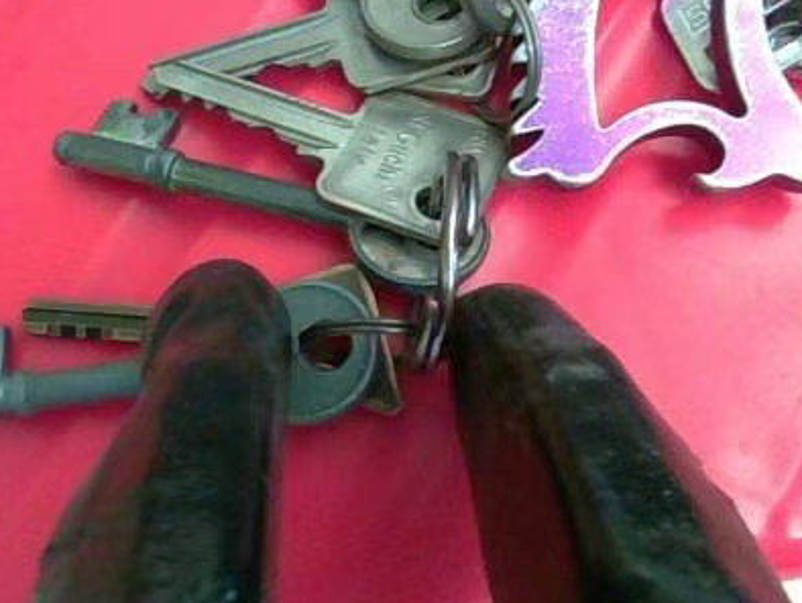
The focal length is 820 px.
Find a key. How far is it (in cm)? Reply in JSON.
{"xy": [381, 153], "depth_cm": 11.4}
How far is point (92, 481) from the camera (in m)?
0.07
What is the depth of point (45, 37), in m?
0.12
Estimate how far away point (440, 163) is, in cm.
11.5
